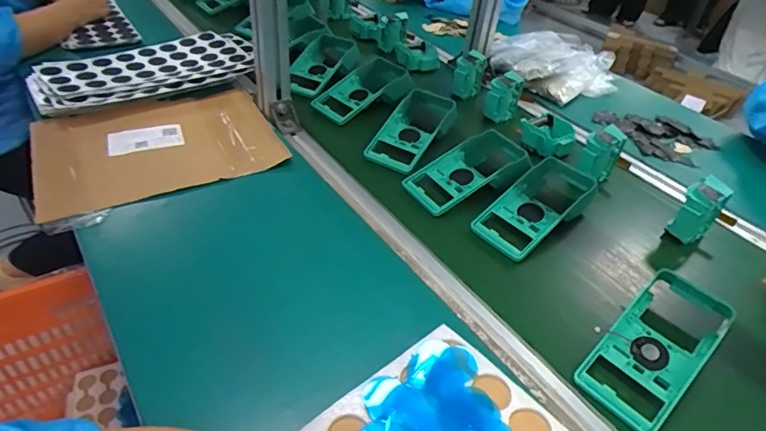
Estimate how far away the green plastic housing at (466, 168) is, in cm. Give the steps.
Edge pixels: (421, 205), (518, 144)
Actual size ≈ 16.3 cm
Size in the image = sqrt((518 - 421)^2 + (205 - 144)^2) = 115 px
Focal length ≈ 480 px
Depth = focal length * actual size / size in the image = 480 * 16.3 / 115 = 68.0 cm
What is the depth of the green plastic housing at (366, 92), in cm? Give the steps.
Edge pixels: (319, 112), (406, 69)
Actual size ≈ 17.2 cm
Size in the image = sqrt((406 - 319)^2 + (112 - 69)^2) = 97 px
Depth = focal length * actual size / size in the image = 480 * 17.2 / 97 = 85.1 cm
